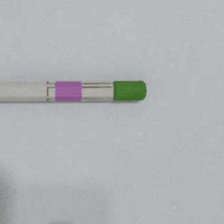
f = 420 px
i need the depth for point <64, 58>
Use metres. 0.172 m.
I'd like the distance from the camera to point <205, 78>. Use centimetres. 18.2 cm.
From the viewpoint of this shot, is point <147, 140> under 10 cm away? No.
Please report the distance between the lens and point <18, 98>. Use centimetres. 16.5 cm.
